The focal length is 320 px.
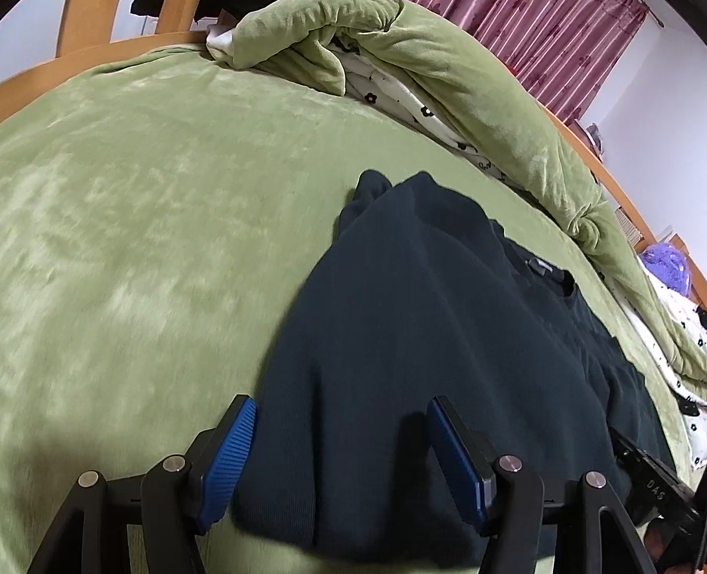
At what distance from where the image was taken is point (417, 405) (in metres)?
0.132

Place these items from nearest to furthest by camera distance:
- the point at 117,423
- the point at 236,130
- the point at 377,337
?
1. the point at 117,423
2. the point at 377,337
3. the point at 236,130

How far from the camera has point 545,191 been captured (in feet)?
1.922

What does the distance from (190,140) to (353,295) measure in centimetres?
22.2

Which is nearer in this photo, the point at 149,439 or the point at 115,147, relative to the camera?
the point at 149,439

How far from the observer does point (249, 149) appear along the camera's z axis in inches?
10.59

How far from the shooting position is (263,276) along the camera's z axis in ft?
0.567

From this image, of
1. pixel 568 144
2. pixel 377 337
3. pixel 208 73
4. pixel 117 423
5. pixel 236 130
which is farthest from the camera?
pixel 568 144

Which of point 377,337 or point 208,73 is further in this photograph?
point 208,73

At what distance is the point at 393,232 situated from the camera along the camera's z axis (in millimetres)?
199

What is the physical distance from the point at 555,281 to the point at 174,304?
0.445 m

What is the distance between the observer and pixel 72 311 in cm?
10.6

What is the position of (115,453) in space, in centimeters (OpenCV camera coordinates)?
(-9.0, 6.0, 8.1)

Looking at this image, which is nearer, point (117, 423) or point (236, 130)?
point (117, 423)

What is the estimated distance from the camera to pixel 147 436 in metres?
0.092

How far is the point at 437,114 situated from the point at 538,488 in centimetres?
63.0

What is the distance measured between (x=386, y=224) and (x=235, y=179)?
0.404 ft

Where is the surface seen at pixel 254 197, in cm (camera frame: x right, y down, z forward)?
(-7.3, -6.8, 22.0)

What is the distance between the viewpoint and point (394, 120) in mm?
561

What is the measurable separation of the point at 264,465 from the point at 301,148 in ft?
0.975

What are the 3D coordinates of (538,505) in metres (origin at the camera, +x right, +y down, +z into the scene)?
(0.044, 0.049, 0.051)

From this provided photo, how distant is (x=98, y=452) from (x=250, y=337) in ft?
0.292

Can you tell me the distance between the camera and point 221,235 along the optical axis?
0.181 metres
